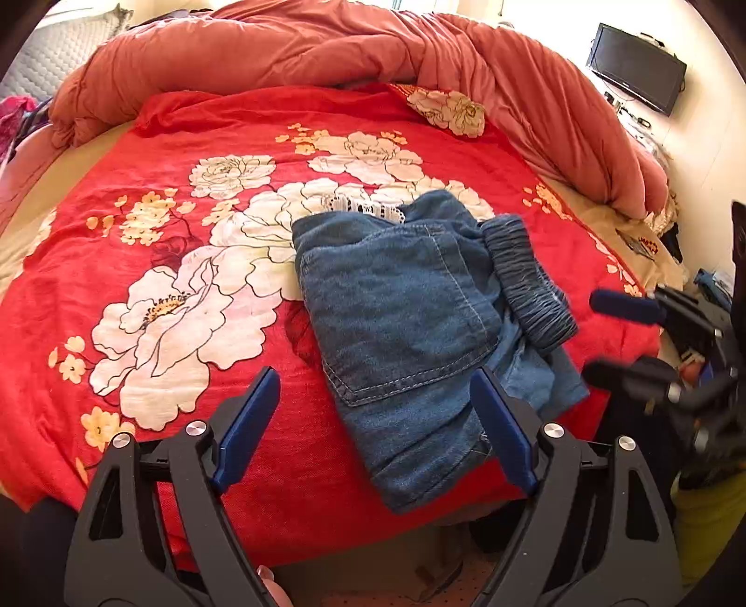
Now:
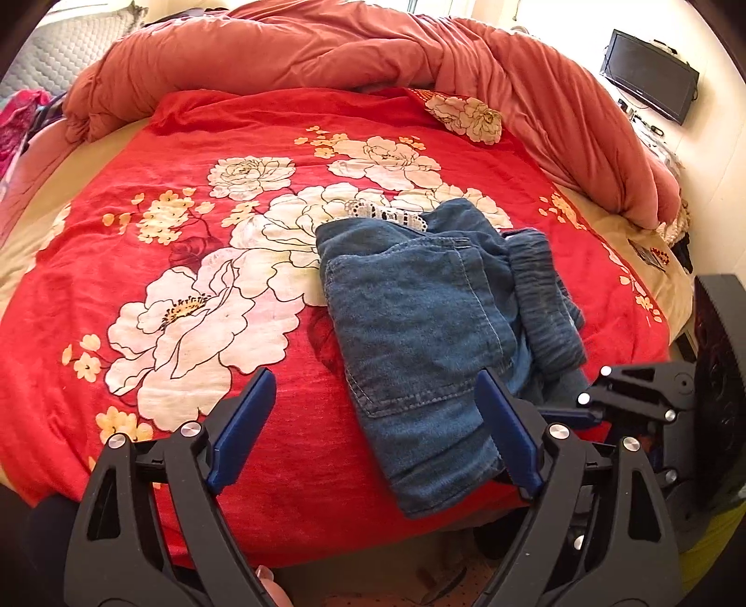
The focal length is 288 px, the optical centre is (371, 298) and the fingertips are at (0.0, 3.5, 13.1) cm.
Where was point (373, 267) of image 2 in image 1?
[347, 257]
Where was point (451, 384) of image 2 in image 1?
[432, 369]
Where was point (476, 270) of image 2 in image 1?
[452, 253]
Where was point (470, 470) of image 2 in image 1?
[448, 455]
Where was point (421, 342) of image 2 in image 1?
[397, 327]
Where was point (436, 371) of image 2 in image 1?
[415, 356]
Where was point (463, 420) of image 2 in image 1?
[446, 405]
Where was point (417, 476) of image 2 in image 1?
[398, 466]
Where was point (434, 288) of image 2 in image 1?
[410, 273]
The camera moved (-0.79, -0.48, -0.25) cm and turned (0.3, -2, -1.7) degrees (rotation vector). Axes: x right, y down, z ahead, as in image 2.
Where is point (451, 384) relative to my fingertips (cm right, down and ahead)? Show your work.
In image 1: (432, 369)
Lens distortion: too large to triangulate
Estimated depth: about 13.6 cm
Right of the camera: about 4.0 cm
Down from the camera: about 4.4 cm
Offset = (right, down, depth) - fingertips = (4.0, 4.4, 13.6) - (0.0, 3.5, 13.1) = (4.0, 0.9, 0.5) cm
Between the fingers? maybe
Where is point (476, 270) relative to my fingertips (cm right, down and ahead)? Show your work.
In image 1: (452, 253)
Lens distortion: too large to triangulate
Estimated depth: about 17.0 cm
Right of the camera: about 6.5 cm
Down from the camera: about -1.7 cm
Offset = (right, down, depth) - fingertips = (6.5, -1.7, 17.0) - (0.0, 3.5, 13.1) = (6.5, -5.2, 3.9) cm
Between the fingers? no
